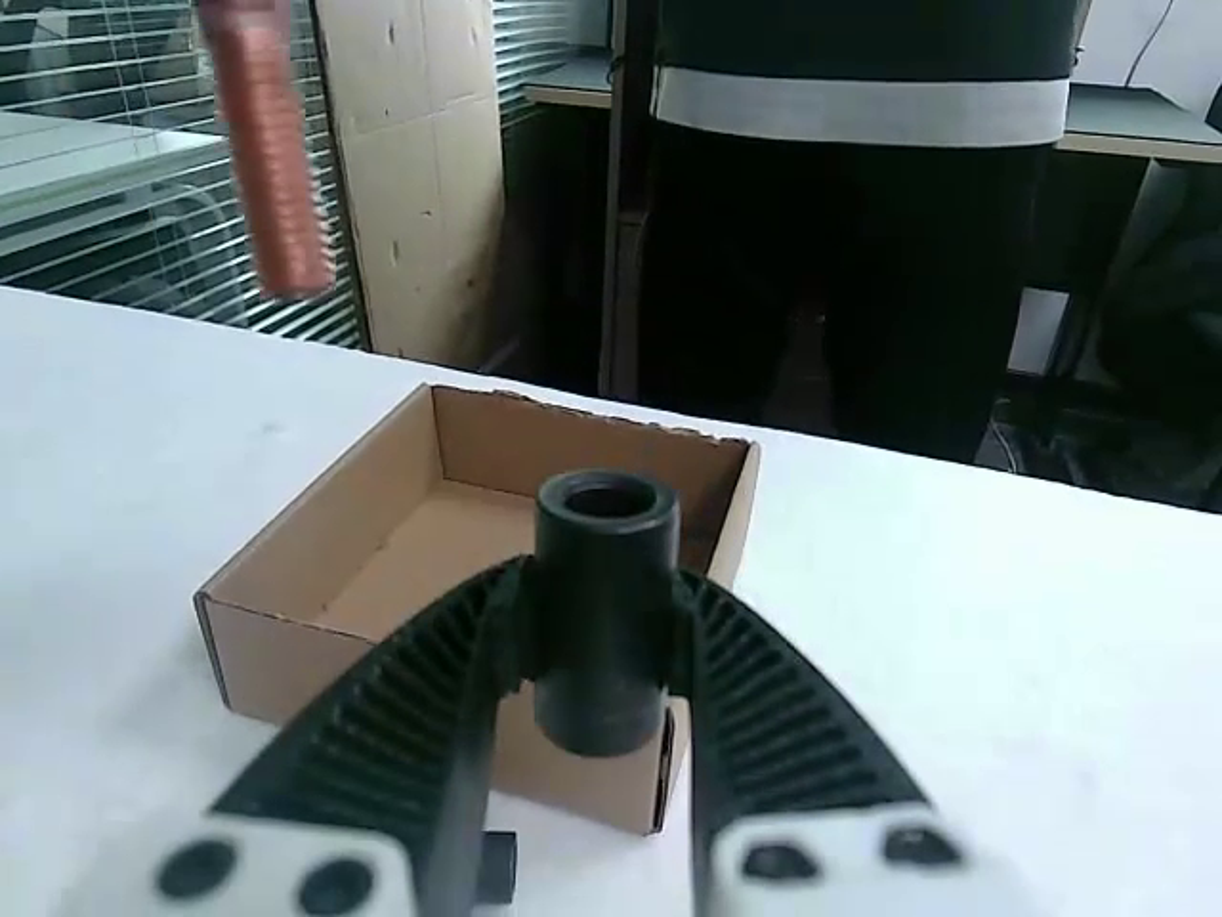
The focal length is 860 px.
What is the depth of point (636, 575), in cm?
12.2
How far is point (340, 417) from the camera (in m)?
0.463
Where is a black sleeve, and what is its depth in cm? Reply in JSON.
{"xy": [606, 669], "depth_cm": 12.7}
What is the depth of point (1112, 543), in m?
0.393
